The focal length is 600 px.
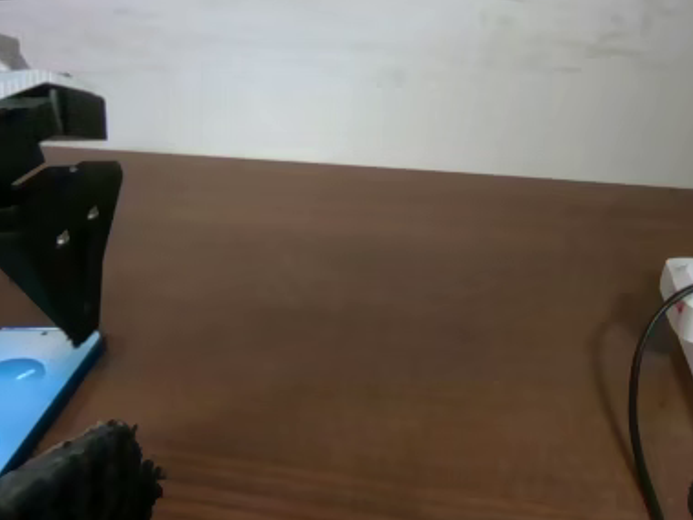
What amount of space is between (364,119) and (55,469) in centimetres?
56.0

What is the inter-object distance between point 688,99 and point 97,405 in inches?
21.62

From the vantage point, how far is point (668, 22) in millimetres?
499

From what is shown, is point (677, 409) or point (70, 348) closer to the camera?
point (677, 409)

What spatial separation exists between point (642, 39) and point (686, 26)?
0.040 metres

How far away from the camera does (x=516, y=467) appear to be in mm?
295

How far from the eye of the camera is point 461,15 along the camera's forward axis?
539 millimetres

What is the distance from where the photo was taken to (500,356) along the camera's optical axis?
36.8 cm

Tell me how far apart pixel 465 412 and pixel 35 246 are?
22.3cm

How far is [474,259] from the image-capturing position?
1.534 ft

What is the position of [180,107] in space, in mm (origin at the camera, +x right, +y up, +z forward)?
(-172, 162, 650)

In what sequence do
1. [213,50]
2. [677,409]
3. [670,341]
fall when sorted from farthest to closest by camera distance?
[213,50] > [670,341] > [677,409]

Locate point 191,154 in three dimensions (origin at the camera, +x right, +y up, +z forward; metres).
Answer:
(-0.167, 0.116, 0.676)

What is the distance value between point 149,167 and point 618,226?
18.71 inches

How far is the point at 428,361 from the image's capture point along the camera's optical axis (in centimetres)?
36.7

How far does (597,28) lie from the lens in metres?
0.516

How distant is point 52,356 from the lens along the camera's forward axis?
37.7cm

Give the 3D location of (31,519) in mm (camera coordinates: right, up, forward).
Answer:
(-36, -30, 76)

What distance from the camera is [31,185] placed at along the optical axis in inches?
9.65

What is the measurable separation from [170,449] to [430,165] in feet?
1.315

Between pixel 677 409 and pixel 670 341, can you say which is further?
pixel 670 341

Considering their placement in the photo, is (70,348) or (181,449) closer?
(181,449)

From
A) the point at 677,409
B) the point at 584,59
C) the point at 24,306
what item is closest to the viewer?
the point at 677,409
